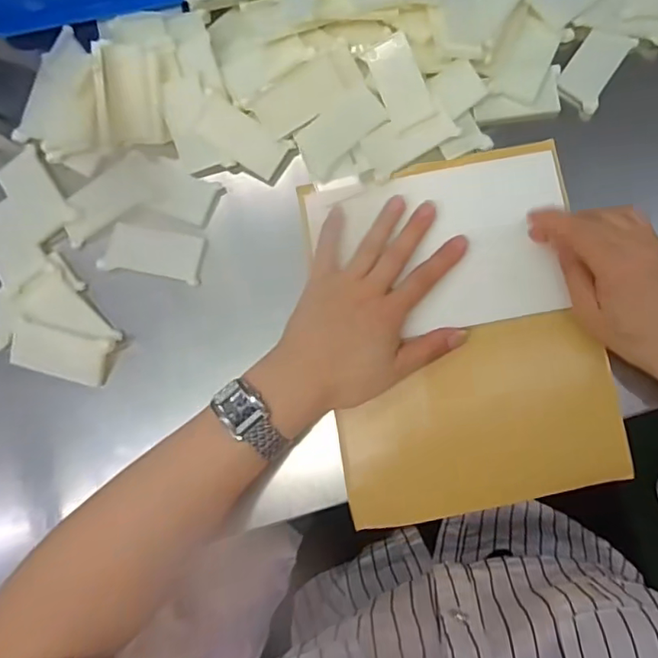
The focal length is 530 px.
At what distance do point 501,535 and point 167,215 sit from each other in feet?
1.25

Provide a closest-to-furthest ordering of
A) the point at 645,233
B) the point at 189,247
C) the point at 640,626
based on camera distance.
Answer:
the point at 640,626
the point at 645,233
the point at 189,247

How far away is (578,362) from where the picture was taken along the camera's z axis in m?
0.38

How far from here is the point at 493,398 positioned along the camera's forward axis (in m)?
0.40

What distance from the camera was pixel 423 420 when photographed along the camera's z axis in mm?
397

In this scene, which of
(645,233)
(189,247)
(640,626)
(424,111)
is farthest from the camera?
(189,247)

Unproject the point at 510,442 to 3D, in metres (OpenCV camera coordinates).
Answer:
(0.139, 0.083, 0.390)

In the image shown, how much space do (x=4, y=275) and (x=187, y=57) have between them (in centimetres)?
21.5

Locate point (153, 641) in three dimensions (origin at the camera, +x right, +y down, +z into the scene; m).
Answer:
(-0.230, 0.428, 0.832)

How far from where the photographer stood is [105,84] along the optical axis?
0.42 metres

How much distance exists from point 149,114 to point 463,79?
0.24m

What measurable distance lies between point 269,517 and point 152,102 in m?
0.32

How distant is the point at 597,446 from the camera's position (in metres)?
0.37

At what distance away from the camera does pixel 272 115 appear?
0.41 m

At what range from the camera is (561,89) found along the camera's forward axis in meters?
0.39

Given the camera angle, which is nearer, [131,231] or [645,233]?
[645,233]

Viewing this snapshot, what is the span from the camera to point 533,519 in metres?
0.47

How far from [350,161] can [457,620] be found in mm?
320

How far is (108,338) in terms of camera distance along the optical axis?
43.0 centimetres

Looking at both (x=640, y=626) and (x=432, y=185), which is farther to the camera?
(x=432, y=185)

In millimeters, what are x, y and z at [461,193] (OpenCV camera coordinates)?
(106, -108, 399)

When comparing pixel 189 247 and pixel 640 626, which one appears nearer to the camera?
pixel 640 626

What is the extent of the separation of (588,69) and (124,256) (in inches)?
15.64
